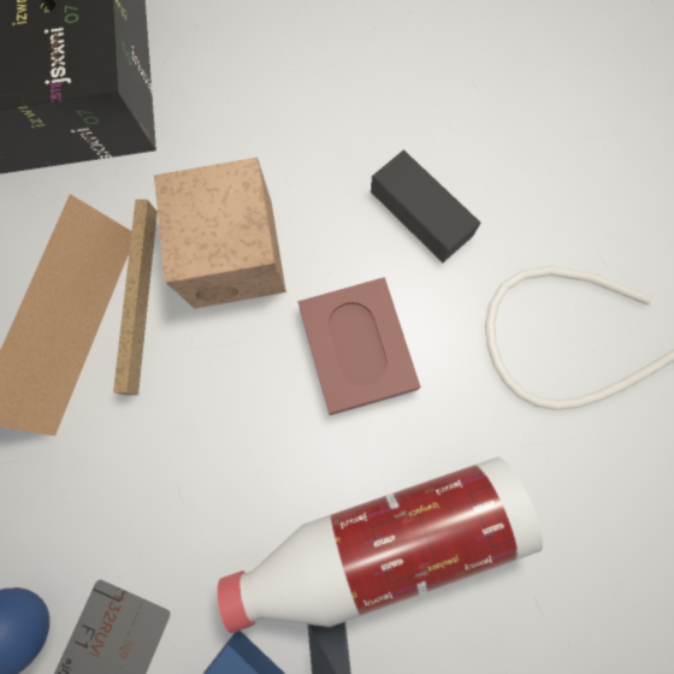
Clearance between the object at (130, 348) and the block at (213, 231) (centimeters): 2.0 centimetres
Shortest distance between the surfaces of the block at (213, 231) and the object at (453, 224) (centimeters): 7.6 centimetres
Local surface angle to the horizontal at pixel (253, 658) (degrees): 90 deg
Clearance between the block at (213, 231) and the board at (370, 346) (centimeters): 1.6 centimetres
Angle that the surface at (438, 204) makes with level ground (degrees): 0 deg
